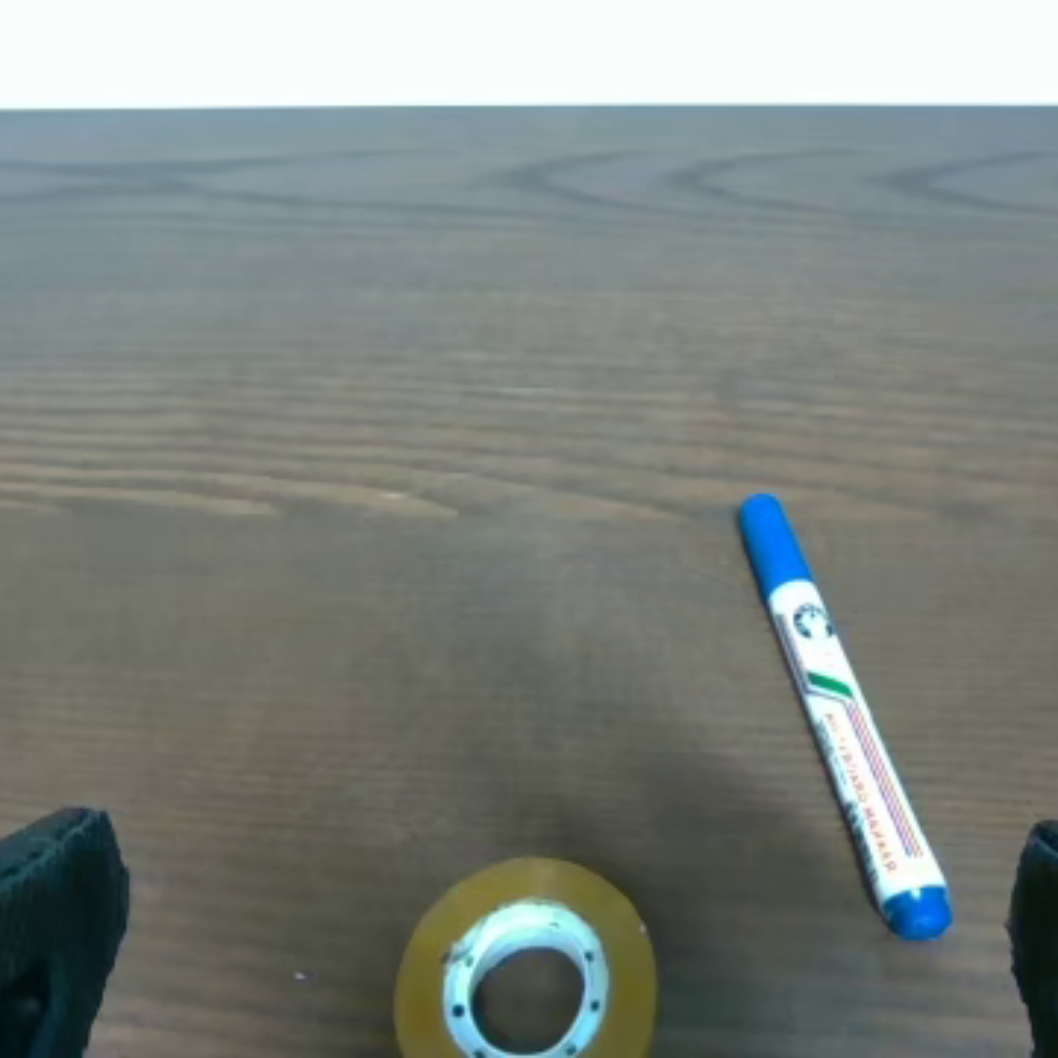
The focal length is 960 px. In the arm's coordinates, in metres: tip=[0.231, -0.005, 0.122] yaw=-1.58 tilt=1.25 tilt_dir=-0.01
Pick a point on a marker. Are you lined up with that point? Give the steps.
Marker: pixel (883, 821)
Where the gripper would land if lowered straight down: below the picture
Error right in the picture ≈ 0.077 m
Error up in the picture ≈ 0.072 m
Picture right, in the arm's axes = (cos(yaw), sin(yaw)) = (cos(-1.58), sin(-1.58)) = (-0.009, -1.000)
Picture up, in the arm's axes = (-sin(yaw), cos(yaw)) = (1.000, -0.009)
Move = error right · picture right + error up · picture up = 0.077 · (-0.009, -1.000) + 0.072 · (1.000, -0.009) = (0.071, -0.078) m
Target = tip + move = (0.231, -0.005) + (0.071, -0.078) = (0.302, -0.083) m
Length of the move = √(0.071² + (-0.078)²) = 0.105 m
Lined up (within 0.02 m)? 0.105 ≥ 0.02, so no
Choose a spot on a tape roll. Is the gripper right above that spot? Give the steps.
Tape roll: pixel (524, 906)
Where the gripper would land if lowered straight down: below the picture
Error right in the picture ≈ -0.008 m
Error up in the picture ≈ 0.050 m
Picture right, in the arm's axes = (cos(yaw), sin(yaw)) = (cos(-1.58), sin(-1.58)) = (-0.009, -1.000)
Picture up, in the arm's axes = (-sin(yaw), cos(yaw)) = (1.000, -0.009)
Move = error right · picture right + error up · picture up = -0.008 · (-0.009, -1.000) + 0.050 · (1.000, -0.009) = (0.050, 0.008) m
Target = tip + move = (0.231, -0.005) + (0.050, 0.008) = (0.281, 0.003) m
Length of the move = √(0.050² + 0.008²) = 0.051 m
Lined up (within 0.02 m)? 0.051 ≥ 0.02, so no
